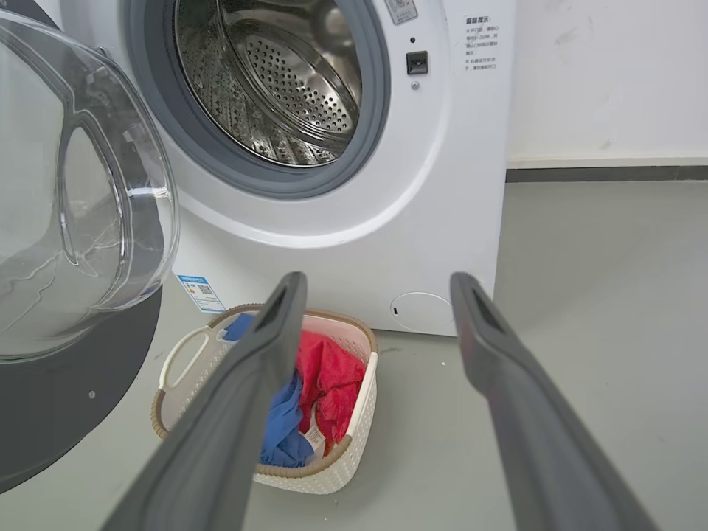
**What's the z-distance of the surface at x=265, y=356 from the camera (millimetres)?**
approximately 83 millimetres

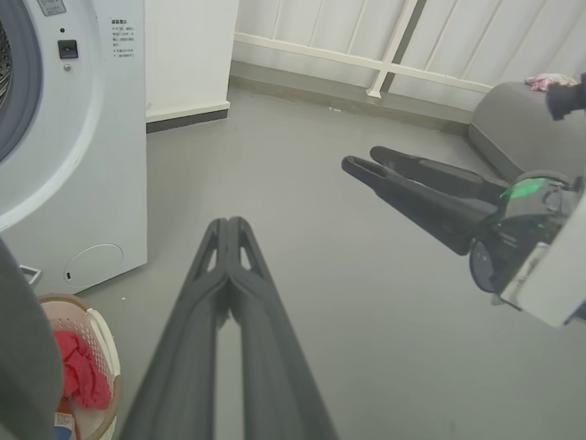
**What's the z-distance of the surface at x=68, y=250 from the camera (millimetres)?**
approximately 510 millimetres

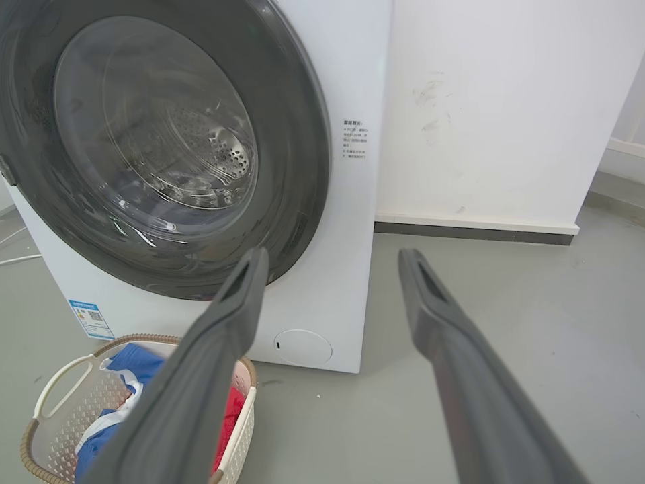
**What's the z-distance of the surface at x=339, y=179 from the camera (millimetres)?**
approximately 434 millimetres

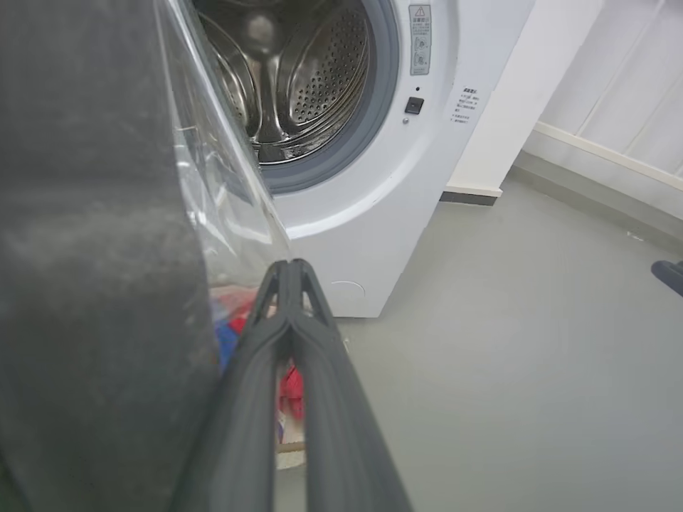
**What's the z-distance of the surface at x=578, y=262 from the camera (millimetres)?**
approximately 1260 millimetres

